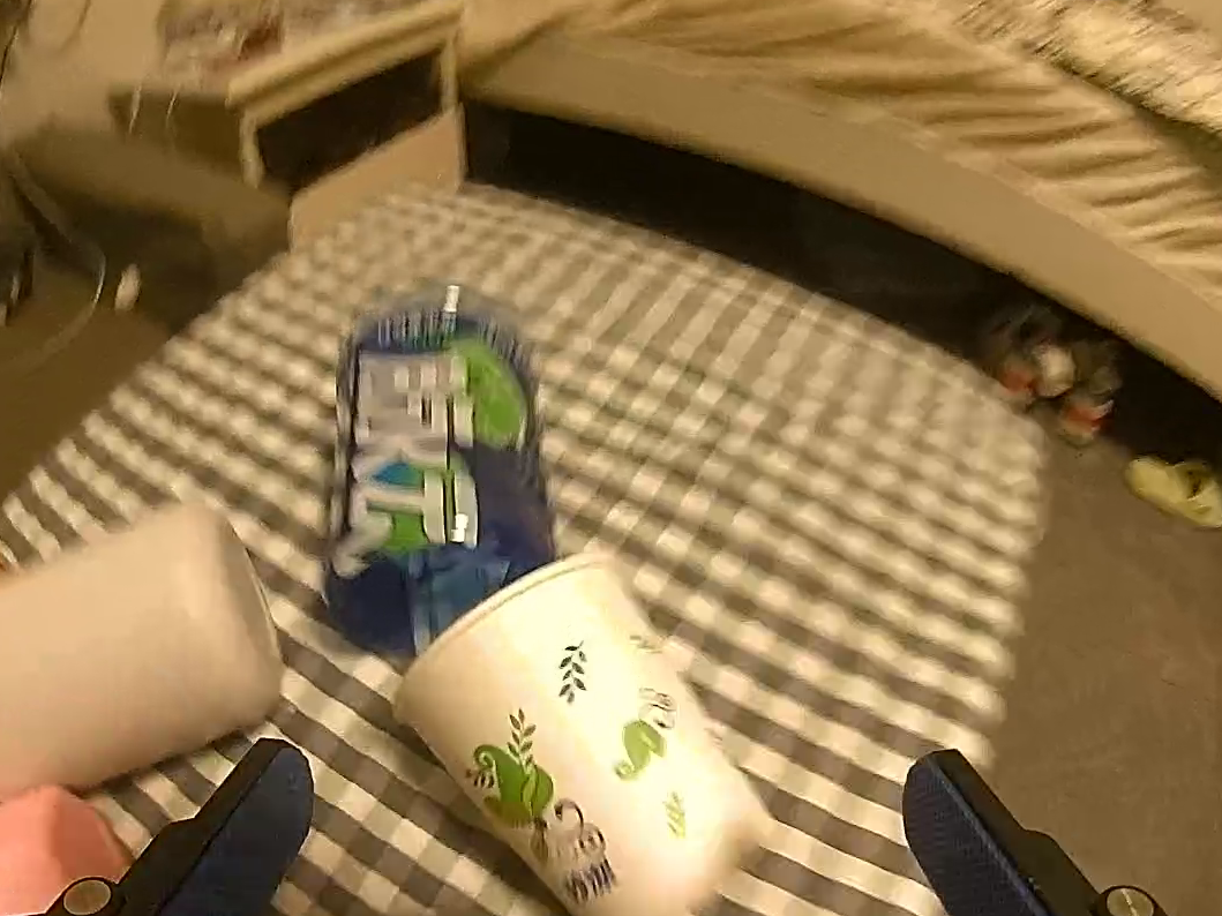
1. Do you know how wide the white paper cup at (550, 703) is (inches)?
Approximately 2.2 in
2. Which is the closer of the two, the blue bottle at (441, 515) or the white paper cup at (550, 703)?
The white paper cup
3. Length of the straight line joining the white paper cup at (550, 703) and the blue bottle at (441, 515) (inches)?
Approximately 2.2 in
